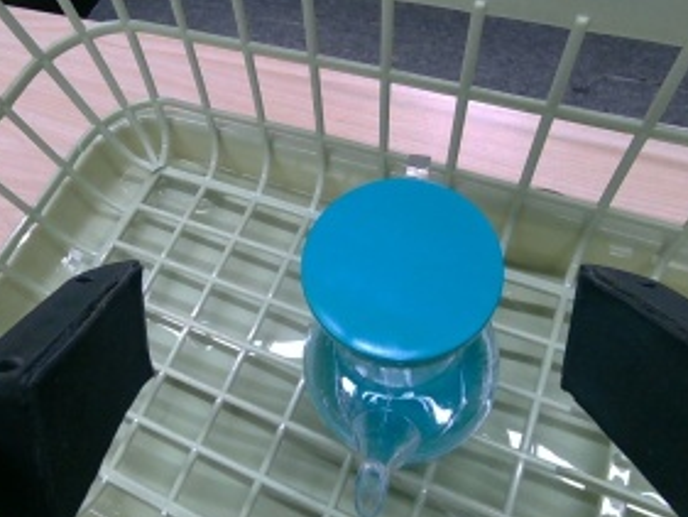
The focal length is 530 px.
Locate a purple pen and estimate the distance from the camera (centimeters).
No purple pen visible.
Locate the teal lid with one point.
column 402, row 327
What's the z-distance of the spot at pixel column 50, row 452 from the camera? In centimeters, please.
6.4
which of the spot at pixel column 451, row 211 and the spot at pixel column 576, row 238 does the camera see from farther away
spot at pixel column 576, row 238
